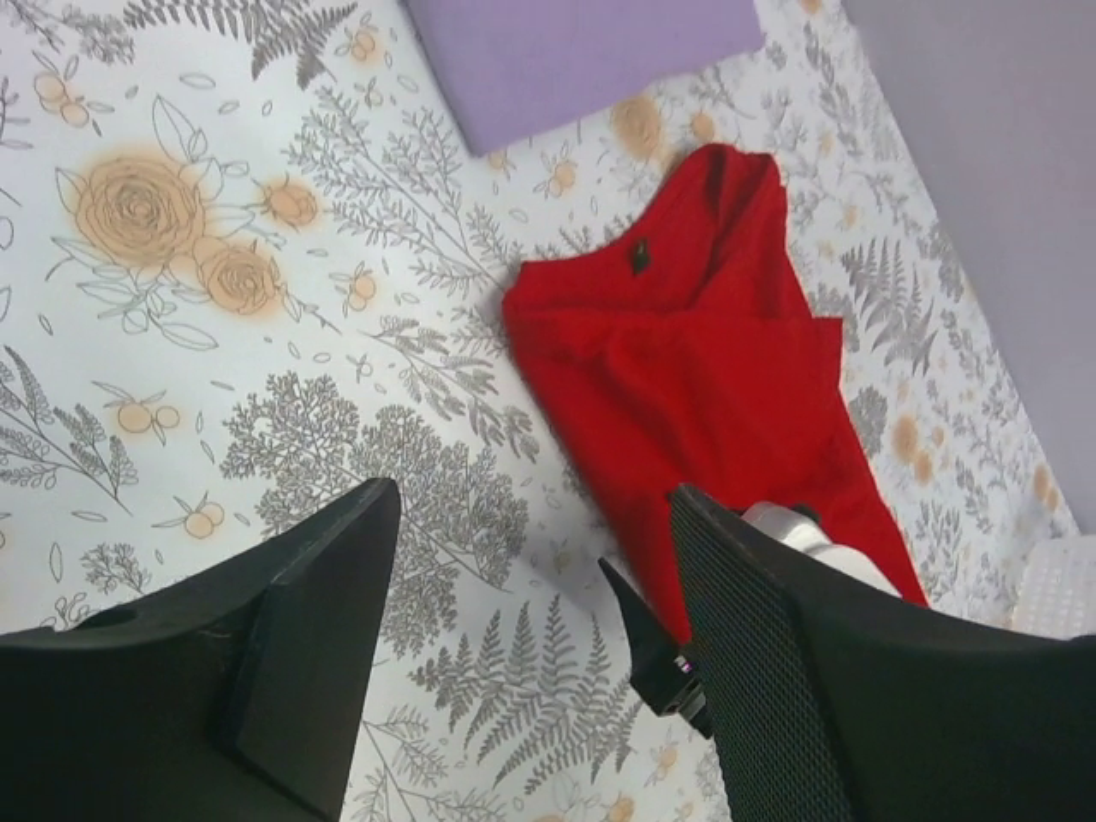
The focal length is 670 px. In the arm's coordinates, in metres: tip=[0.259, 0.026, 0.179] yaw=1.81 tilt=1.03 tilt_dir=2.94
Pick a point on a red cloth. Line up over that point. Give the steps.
Red cloth: pixel (690, 369)
Where the gripper would land: (303, 461)
Gap right in the picture ≈ 0.216 m
Gap up in the picture ≈ 0.049 m
Picture right, in the arm's axes = (cos(yaw), sin(yaw)) = (cos(1.81), sin(1.81)) = (-0.237, 0.972)
Picture up, in the arm's axes = (-sin(yaw), cos(yaw)) = (-0.972, -0.237)
Move = gap right · picture right + gap up · picture up = 0.216 · (-0.237, 0.972) + 0.049 · (-0.972, -0.237) = (-0.099, 0.198) m
Target = tip + move = (0.259, 0.026) + (-0.099, 0.198) = (0.160, 0.224) m
Distance to move = √((-0.099)² + 0.198²) = 0.221 m
Already lined up (within 0.02 m)? 0.221 ≥ 0.02, so no
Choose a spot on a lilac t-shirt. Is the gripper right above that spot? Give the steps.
Lilac t-shirt: pixel (523, 67)
Where the gripper would land: (303, 461)
Gap right in the picture ≈ 0.095 m
Gap up in the picture ≈ 0.189 m
Picture right, in the arm's axes = (cos(yaw), sin(yaw)) = (cos(1.81), sin(1.81)) = (-0.237, 0.972)
Picture up, in the arm's axes = (-sin(yaw), cos(yaw)) = (-0.972, -0.237)
Move = gap right · picture right + gap up · picture up = 0.095 · (-0.237, 0.972) + 0.189 · (-0.972, -0.237) = (-0.206, 0.048) m
Target = tip + move = (0.259, 0.026) + (-0.206, 0.048) = (0.053, 0.074) m
Distance to move = √((-0.206)² + 0.048²) = 0.212 m
Lined up (within 0.02 m)? 0.212 ≥ 0.02, so no
